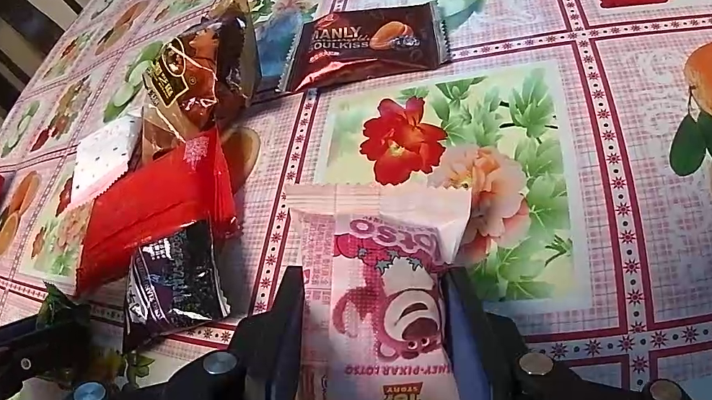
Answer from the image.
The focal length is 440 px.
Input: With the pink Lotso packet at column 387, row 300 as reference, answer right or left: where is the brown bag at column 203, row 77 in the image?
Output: left
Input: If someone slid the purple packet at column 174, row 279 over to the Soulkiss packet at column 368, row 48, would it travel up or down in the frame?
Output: up
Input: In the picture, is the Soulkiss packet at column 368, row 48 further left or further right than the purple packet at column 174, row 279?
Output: right
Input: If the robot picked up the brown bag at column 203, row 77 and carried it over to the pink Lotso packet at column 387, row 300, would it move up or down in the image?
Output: down
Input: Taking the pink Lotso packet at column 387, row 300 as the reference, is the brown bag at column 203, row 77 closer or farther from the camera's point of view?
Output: farther
